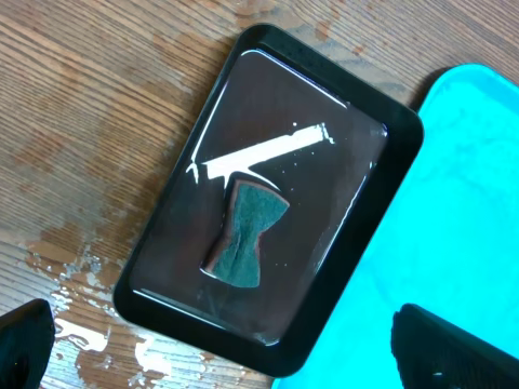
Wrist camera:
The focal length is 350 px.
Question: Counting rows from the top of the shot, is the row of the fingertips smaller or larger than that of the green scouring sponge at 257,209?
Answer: larger

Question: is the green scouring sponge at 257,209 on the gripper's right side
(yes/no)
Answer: yes

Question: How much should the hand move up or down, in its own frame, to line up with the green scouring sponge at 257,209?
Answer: down: 7.4 cm

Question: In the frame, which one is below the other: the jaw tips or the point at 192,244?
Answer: the jaw tips

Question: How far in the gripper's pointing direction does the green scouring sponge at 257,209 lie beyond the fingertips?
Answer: 20.1 cm

